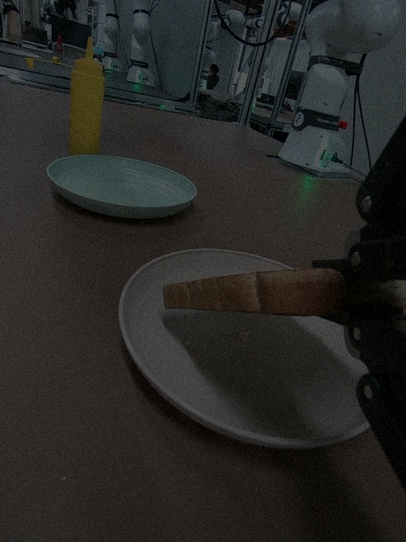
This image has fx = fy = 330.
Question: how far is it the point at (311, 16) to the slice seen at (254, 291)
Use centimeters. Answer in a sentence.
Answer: The point at (311, 16) and the slice seen at (254, 291) sit about 96.7 cm from each other.

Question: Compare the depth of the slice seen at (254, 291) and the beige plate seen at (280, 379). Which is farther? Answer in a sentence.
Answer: As for the slice seen at (254, 291) and the beige plate seen at (280, 379), the farther away is the beige plate.

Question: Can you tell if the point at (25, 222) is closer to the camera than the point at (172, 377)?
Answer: Nope

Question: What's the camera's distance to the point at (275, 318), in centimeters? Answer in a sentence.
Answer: The camera sees the point at (275, 318) at a depth of 28.1 cm.

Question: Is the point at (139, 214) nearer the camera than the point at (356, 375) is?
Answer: Nope

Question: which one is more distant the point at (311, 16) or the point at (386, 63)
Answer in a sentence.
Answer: Between the point at (311, 16) and the point at (386, 63), the object deeper in the scene is the point at (386, 63).

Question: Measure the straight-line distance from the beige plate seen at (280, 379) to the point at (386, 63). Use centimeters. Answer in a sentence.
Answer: The distance separating the beige plate seen at (280, 379) and the point at (386, 63) is roughly 130.4 cm.

